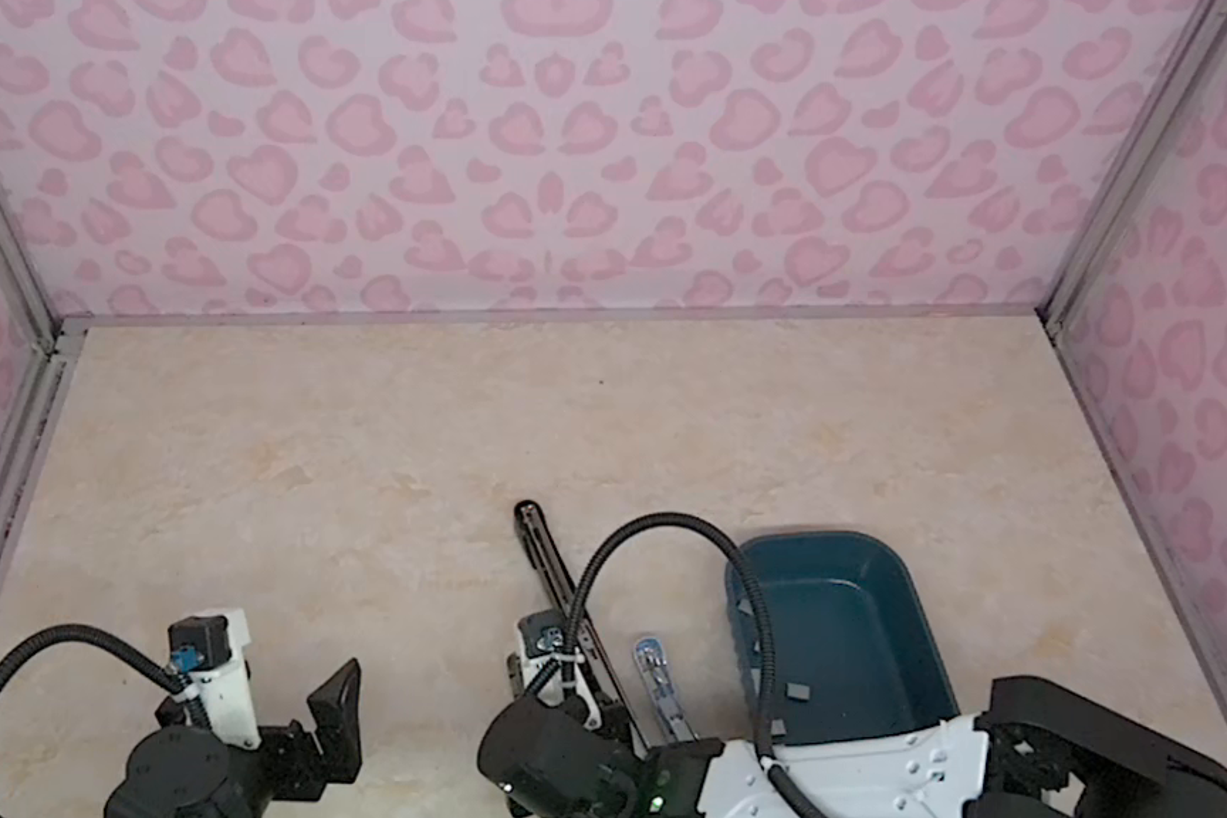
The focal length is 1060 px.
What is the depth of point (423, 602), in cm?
100.4
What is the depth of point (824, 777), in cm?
55.5
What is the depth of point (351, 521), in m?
1.064
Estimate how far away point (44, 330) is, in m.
1.249
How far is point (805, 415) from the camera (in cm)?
114.3
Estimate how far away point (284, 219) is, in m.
1.165
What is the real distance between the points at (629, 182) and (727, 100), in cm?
13.1
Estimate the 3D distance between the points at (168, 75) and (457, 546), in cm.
53.8
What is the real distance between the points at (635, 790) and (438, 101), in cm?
68.7
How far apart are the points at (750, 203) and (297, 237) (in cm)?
49.8
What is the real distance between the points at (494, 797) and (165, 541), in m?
0.411
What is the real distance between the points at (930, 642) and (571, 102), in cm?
60.5
